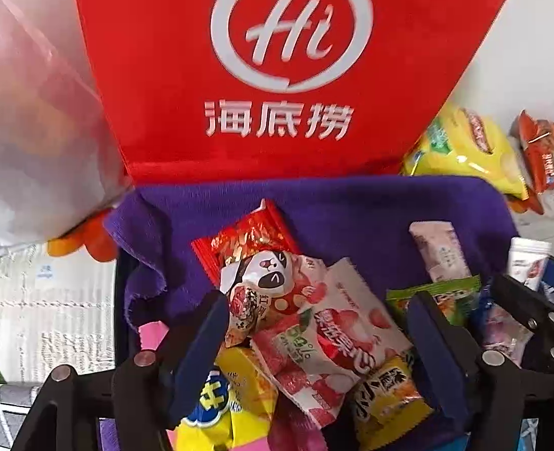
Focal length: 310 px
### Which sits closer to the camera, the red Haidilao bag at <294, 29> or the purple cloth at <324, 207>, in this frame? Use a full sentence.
Between the purple cloth at <324, 207> and the red Haidilao bag at <294, 29>, the nearer to the camera turns out to be the red Haidilao bag.

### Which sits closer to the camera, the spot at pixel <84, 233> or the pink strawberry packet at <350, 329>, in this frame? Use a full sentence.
Between the pink strawberry packet at <350, 329> and the spot at pixel <84, 233>, the nearer to the camera turns out to be the pink strawberry packet at <350, 329>.

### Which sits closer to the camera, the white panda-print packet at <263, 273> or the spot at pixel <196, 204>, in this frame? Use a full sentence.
Between the spot at pixel <196, 204> and the white panda-print packet at <263, 273>, the nearer to the camera turns out to be the white panda-print packet at <263, 273>.

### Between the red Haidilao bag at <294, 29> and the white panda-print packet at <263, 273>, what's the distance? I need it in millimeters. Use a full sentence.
The segment joining the red Haidilao bag at <294, 29> and the white panda-print packet at <263, 273> has a length of 131 millimeters.

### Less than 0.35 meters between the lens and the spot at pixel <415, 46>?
yes

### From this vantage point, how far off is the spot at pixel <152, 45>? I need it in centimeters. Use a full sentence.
Measured from the camera, the spot at pixel <152, 45> is 13.5 centimeters away.

